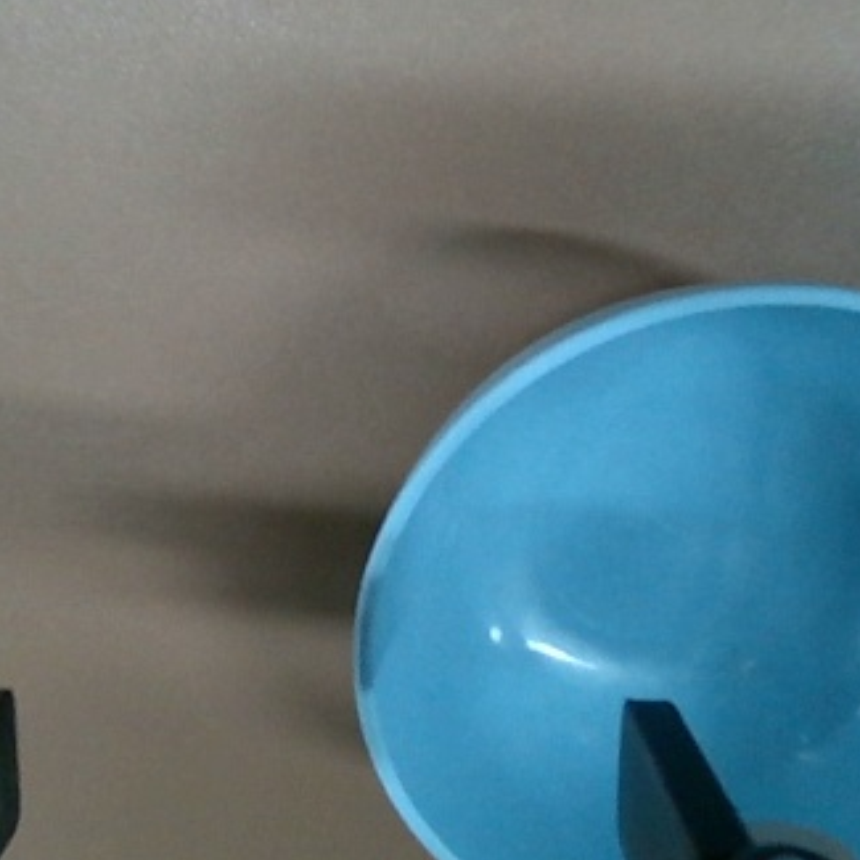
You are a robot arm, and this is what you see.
What move in the plane perpendicular to the gripper's axis makes the tool tip face the blue bowl located at (789,512) head-on? (in millimetres) Use a full sentence.
Before approaching the blue bowl located at (789,512), the arm must first move 98 millimeters right and 25 millimeters up.
Looking at this photo, what's the depth of the blue bowl located at (789,512)? (in millimetres) Use a full sentence.
The distance from the camera to the blue bowl located at (789,512) is 222 millimeters.
